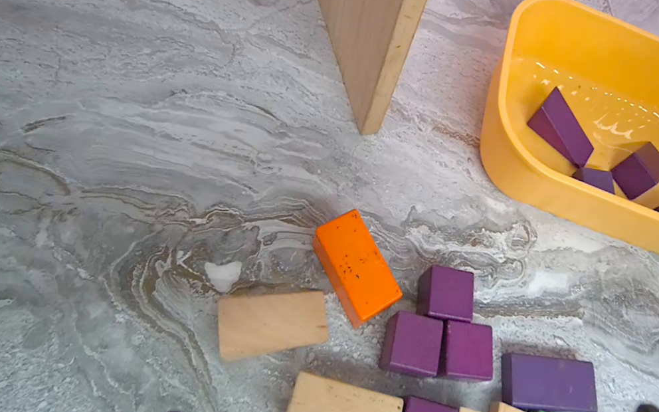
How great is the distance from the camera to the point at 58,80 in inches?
13.03

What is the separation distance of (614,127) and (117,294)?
400 millimetres

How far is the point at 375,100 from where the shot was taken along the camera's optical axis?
0.977 feet

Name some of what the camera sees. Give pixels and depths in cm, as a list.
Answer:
- orange block (357, 267): 27.4 cm

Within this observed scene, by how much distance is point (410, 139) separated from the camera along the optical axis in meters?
0.343

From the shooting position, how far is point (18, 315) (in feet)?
0.917

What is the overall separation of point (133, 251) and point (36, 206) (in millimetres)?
60

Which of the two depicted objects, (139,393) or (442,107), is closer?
(139,393)

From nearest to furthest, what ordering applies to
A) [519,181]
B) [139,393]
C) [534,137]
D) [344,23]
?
1. [139,393]
2. [519,181]
3. [344,23]
4. [534,137]

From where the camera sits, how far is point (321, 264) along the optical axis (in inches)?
11.87

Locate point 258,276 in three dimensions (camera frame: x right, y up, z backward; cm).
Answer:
(-4.1, -4.1, -29.7)

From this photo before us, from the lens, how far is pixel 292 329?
0.277 m

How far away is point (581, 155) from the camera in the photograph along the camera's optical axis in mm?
342

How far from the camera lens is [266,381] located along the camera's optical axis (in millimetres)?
277

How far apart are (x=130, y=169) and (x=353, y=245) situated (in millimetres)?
151

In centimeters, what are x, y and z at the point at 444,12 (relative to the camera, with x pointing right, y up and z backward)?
(10.7, 16.9, -39.3)

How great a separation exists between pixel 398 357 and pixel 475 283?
8.5cm
